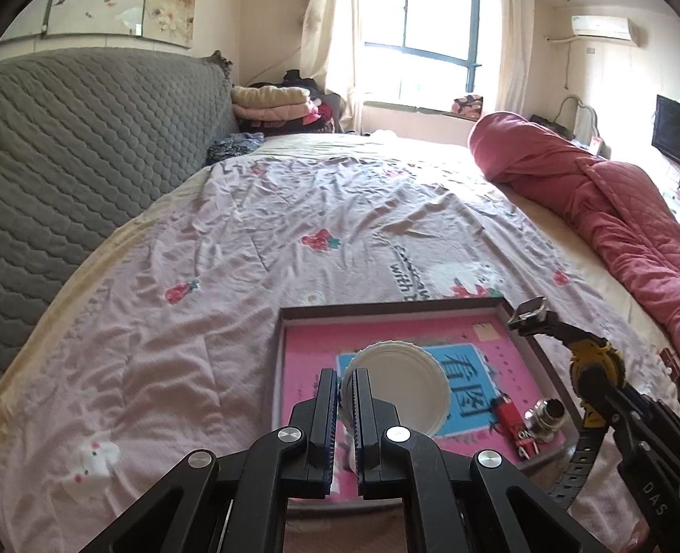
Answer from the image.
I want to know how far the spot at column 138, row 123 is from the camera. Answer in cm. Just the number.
64.9
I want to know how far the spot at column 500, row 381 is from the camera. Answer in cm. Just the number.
27.8
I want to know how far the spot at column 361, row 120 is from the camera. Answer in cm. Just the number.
253.8
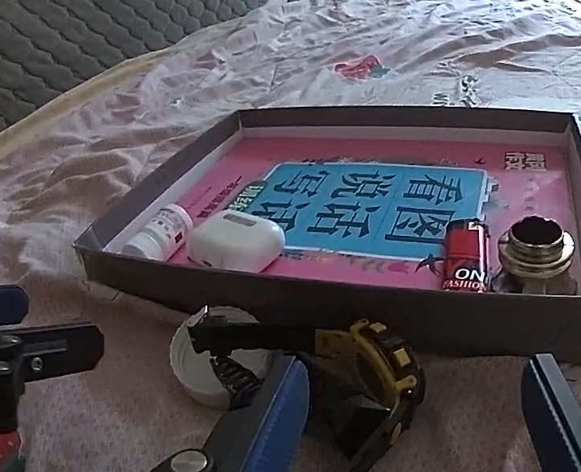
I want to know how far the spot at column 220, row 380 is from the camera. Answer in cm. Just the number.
21.8
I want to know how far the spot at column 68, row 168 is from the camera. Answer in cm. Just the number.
46.6
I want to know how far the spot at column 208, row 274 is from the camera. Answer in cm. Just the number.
24.3
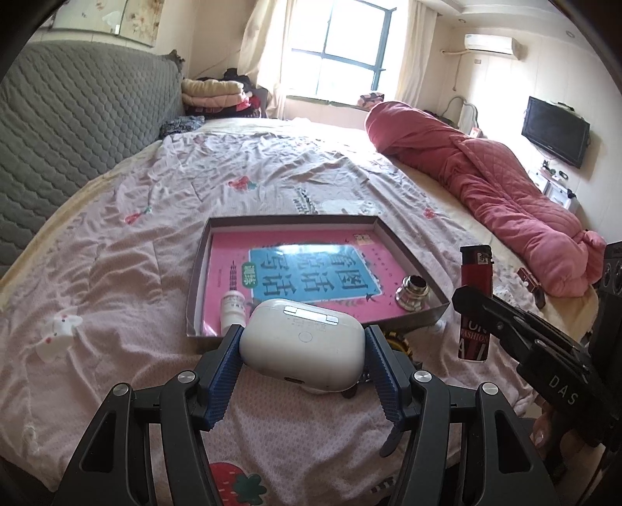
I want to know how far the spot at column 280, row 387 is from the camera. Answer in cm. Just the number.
20.3
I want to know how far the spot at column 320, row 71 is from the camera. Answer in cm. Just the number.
262.2
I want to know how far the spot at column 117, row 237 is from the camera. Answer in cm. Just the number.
31.6
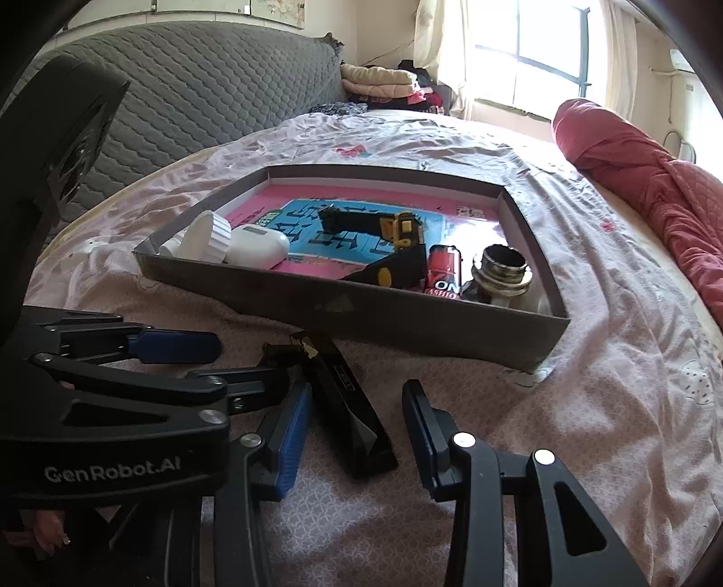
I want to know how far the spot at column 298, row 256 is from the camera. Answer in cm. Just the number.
19.8
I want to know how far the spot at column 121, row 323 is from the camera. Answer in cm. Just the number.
10.6
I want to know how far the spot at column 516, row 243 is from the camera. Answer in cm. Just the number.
19.9
